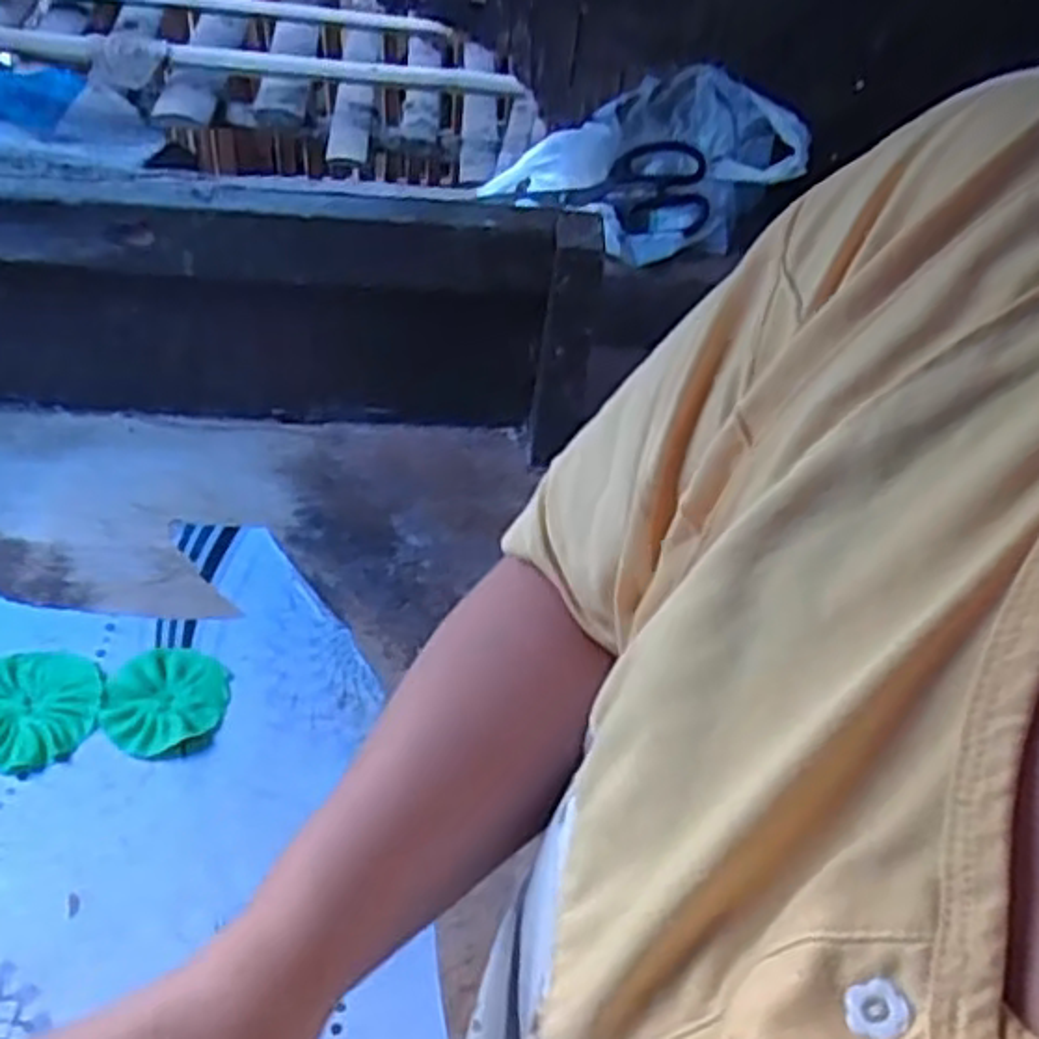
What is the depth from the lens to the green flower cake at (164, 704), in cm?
61.0
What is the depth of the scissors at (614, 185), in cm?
78.4
